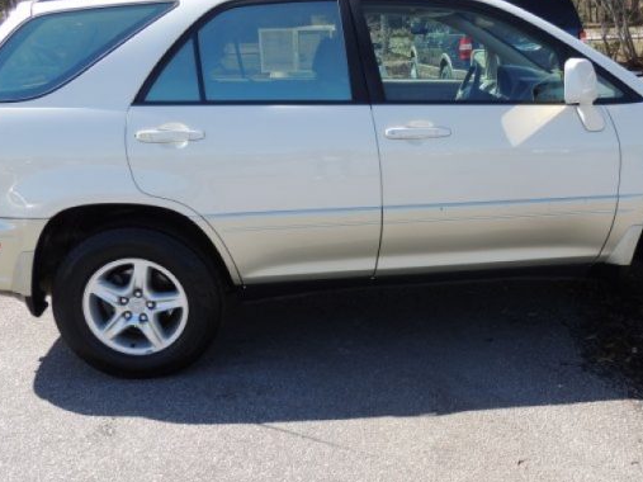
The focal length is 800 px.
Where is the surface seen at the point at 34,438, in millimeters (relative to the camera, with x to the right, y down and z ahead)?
(-1240, 859, 3581)

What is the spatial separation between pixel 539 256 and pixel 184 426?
1939 mm

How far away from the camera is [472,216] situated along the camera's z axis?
3863 mm

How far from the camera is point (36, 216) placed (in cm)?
373

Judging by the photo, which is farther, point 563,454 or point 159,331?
point 159,331

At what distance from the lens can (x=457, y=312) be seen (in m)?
4.67

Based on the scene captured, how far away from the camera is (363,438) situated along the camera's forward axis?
3414 millimetres

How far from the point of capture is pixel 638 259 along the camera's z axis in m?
4.28

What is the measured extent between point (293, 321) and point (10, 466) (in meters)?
1.79

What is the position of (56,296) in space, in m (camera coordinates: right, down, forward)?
(-1.24, 0.26, 3.89)

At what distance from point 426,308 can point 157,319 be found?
163 centimetres

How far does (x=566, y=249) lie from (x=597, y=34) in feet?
72.0

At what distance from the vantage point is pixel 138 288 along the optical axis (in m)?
3.91

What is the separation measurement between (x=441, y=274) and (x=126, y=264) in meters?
1.54

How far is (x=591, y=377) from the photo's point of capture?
3.80 metres

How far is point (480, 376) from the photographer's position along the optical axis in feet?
12.7

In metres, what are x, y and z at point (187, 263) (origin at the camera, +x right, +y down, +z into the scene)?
(-0.63, 0.11, 3.84)

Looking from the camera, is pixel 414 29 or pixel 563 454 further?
pixel 414 29

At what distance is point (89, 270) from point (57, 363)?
0.77m

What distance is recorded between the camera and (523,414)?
3.50 meters

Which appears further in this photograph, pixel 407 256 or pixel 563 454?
pixel 407 256
